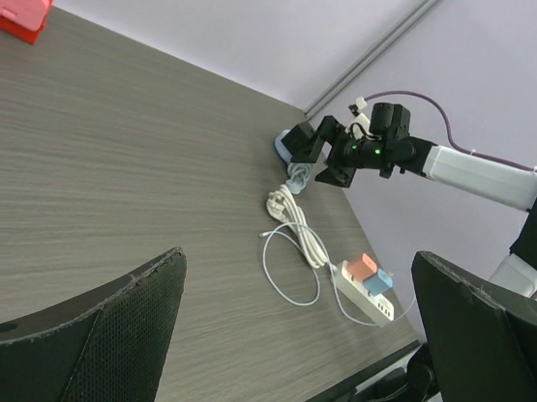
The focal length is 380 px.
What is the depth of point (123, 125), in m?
0.576
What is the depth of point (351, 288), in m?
0.746
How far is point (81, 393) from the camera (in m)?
0.076
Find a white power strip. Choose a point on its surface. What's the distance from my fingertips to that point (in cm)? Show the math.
Where the fingertips would meet: at (302, 254), depth ≈ 14.9 cm
White power strip: at (377, 307), depth ≈ 76.2 cm
Forward = object depth − fingertip depth = 76.2 − 14.9 = 61.3 cm
Right of the fingertips ≈ 13.8 cm
Down from the fingertips ≈ 18.2 cm
Distance = √(forward² + right² + down²) = √(61.3² + 13.8² + 18.2²) = 65.4 cm
